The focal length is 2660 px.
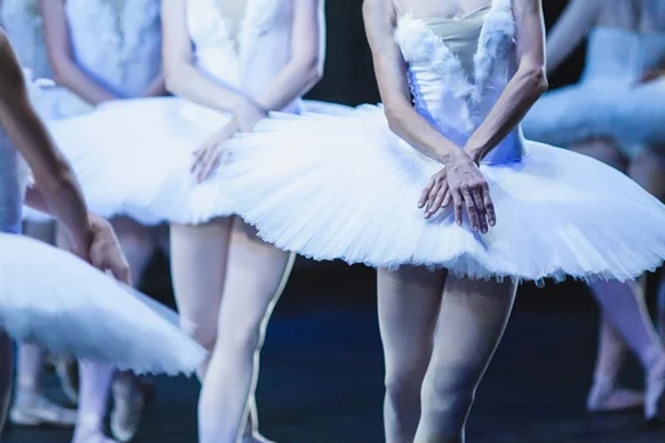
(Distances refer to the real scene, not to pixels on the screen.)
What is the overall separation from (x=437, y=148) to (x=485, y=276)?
30 cm

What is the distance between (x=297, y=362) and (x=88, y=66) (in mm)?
3280

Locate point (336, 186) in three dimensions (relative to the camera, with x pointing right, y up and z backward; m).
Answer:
(0.01, 0.07, -5.49)

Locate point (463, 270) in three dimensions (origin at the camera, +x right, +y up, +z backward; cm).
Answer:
(26, -10, -522)

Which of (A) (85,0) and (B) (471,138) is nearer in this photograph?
(B) (471,138)

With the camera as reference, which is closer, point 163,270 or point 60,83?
point 60,83

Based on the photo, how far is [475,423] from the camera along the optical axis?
8948 millimetres

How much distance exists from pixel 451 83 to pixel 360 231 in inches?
19.9

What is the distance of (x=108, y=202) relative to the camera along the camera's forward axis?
7111 millimetres

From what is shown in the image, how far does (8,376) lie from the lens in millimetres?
3921

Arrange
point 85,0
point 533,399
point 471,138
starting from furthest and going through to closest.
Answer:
1. point 533,399
2. point 85,0
3. point 471,138

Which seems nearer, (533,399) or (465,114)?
(465,114)

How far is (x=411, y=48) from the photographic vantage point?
18.5ft

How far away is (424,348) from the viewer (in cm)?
561

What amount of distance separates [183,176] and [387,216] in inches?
65.4

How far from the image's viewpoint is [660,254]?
542 cm

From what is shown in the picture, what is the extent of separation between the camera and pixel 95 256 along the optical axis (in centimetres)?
418

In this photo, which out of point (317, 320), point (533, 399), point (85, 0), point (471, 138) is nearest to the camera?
point (471, 138)

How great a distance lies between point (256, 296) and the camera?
6.46 meters

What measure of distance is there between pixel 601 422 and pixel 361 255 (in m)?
3.95

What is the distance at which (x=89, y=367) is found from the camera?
8.03 meters

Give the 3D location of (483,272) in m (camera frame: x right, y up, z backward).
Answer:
(0.29, -0.10, -5.17)

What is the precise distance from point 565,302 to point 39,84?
10357 millimetres
